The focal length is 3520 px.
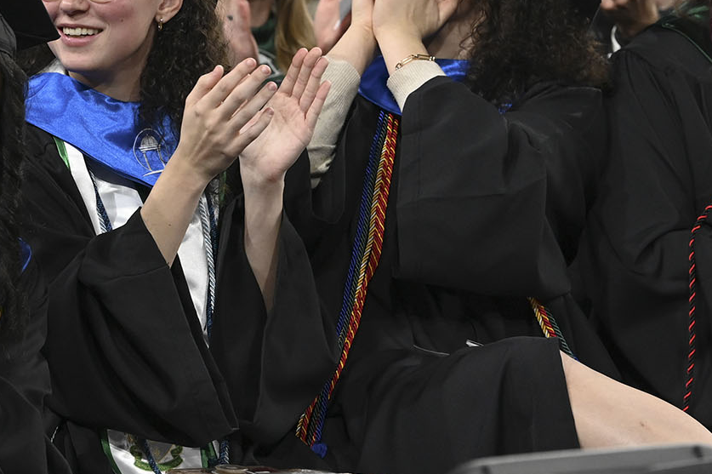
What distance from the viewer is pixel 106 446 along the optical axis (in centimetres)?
655

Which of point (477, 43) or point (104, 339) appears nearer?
point (104, 339)

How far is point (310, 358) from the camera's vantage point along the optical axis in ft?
22.0

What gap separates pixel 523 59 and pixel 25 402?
6.30 ft

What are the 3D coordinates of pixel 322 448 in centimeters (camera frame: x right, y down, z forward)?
(-7, 43, 710)

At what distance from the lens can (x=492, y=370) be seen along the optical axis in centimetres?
661

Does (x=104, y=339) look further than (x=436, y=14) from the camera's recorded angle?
No

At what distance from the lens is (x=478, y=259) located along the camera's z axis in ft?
22.7

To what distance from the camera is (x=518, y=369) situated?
21.6ft

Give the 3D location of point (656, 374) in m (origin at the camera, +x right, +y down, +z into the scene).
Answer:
(0.63, 0.29, 7.37)

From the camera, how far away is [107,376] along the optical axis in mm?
6426

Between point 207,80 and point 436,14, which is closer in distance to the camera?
point 207,80

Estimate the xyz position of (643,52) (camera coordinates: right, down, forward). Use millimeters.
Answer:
(638, -410, 7806)

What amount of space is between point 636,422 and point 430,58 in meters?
1.25

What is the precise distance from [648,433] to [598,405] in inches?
5.2

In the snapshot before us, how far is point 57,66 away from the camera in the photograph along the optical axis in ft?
23.7

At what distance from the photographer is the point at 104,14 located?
6.95 metres

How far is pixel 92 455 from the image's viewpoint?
21.4 ft

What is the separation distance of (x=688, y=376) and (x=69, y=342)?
1.53 meters

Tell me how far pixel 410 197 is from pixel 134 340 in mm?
892

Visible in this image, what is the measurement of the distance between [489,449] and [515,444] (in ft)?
0.17
